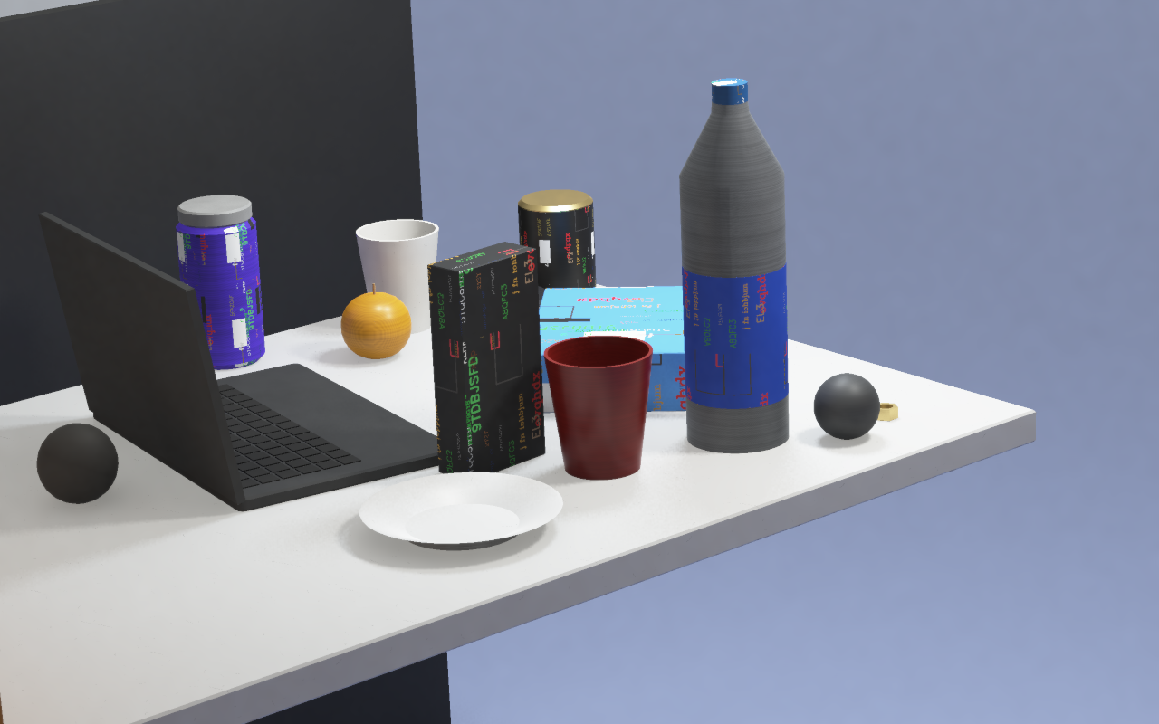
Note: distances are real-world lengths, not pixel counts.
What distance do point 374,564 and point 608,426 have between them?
0.834ft

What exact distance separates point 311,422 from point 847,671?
1.229 metres

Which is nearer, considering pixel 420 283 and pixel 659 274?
pixel 420 283

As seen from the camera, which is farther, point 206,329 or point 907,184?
point 907,184

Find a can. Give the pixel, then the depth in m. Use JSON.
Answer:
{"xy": [560, 236], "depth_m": 2.943}

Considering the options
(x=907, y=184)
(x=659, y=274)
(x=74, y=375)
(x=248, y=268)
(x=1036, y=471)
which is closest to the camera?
(x=248, y=268)

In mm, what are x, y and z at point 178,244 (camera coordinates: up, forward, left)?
(109, 2821, 373)

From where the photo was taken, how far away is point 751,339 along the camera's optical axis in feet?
8.304

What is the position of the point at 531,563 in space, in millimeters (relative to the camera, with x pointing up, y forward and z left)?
(-156, 2337, 37)

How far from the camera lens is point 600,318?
9.073 feet

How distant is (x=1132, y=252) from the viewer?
541.4cm

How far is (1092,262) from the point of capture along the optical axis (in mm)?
5363

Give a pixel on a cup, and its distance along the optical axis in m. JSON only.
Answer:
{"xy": [599, 403], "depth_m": 2.480}

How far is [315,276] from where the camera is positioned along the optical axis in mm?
3218

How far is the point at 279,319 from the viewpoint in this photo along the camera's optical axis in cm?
319.9

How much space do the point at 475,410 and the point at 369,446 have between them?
12.1 centimetres

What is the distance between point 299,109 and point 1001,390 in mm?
1837

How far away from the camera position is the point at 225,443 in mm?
2445

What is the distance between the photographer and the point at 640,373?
2487 mm
